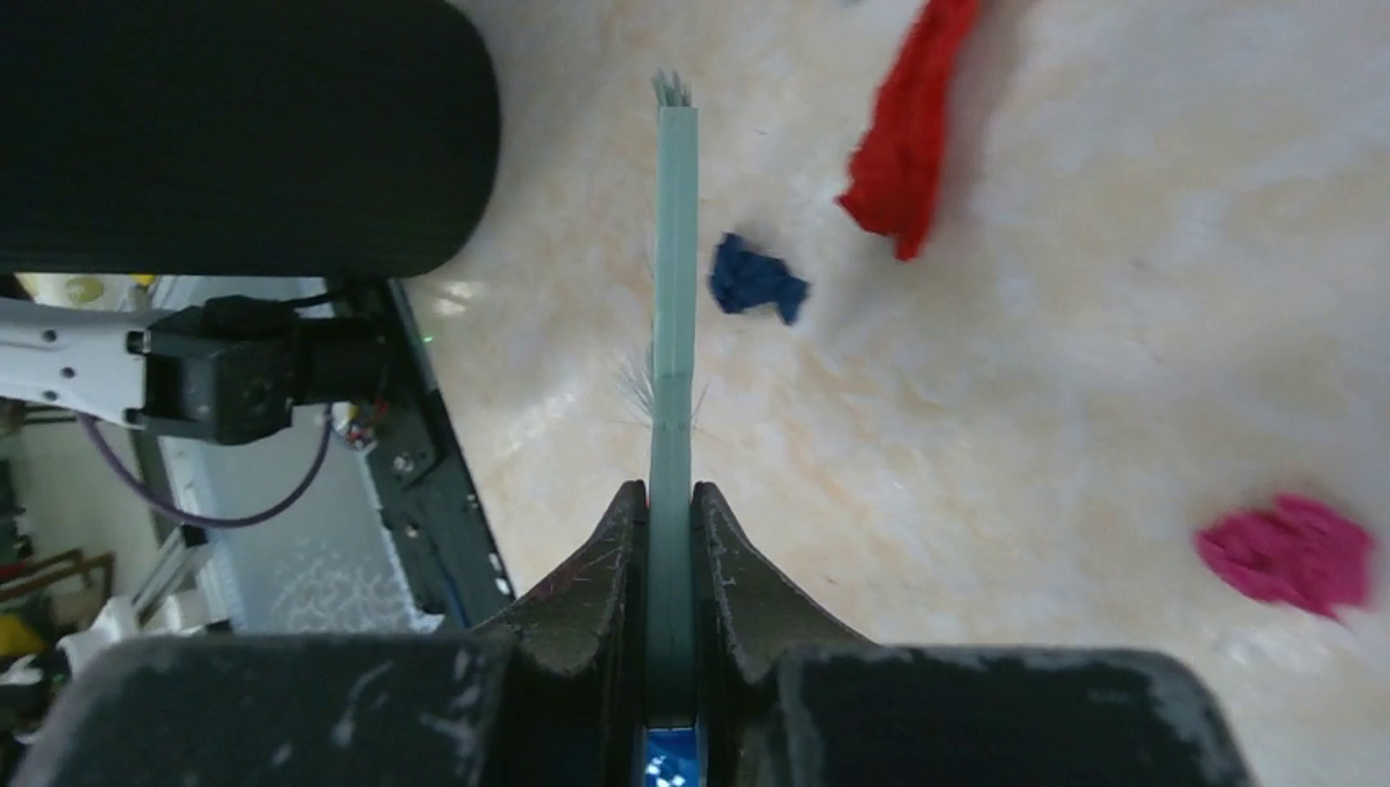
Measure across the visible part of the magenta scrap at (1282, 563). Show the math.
Actual size ~ 3.3 cm
Opposite edges: (1273, 603), (1300, 496)
Size in the image = sqrt((1300 - 1273)**2 + (603 - 496)**2) = 110 px
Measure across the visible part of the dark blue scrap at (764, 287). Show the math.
Actual size ~ 4.4 cm
Opposite edges: (713, 266), (802, 304)
Size in the image = sqrt((802 - 713)**2 + (304 - 266)**2) = 97 px
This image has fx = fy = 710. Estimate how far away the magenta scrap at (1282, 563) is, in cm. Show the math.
Distance = focal length * actual size / size in the image = 710 * 3.3 / 110 = 21.3 cm
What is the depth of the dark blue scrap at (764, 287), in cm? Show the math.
Distance = focal length * actual size / size in the image = 710 * 4.4 / 97 = 32.2 cm
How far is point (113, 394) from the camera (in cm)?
40.9
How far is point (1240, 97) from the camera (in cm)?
21.4
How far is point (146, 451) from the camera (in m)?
0.908
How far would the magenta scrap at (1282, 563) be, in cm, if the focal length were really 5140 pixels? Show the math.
Distance = focal length * actual size / size in the image = 5140 * 3.3 / 110 = 154.2 cm
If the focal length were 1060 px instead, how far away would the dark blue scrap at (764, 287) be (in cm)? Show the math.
Distance = focal length * actual size / size in the image = 1060 * 4.4 / 97 = 48.1 cm
